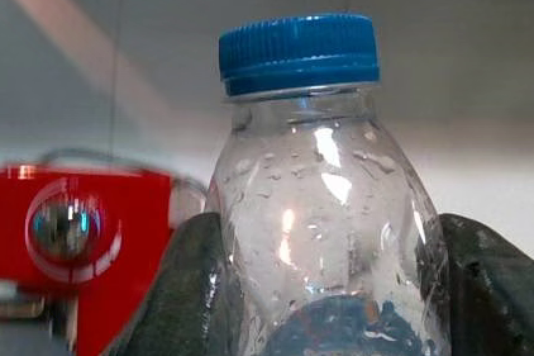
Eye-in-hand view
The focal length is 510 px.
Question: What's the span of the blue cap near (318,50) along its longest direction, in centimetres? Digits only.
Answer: 2.6

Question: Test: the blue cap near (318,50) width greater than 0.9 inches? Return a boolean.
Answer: false

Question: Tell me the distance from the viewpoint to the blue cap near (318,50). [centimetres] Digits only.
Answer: 7.8

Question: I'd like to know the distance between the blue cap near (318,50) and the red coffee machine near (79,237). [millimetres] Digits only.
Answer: 357

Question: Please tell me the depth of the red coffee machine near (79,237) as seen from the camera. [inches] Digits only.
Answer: 15.4

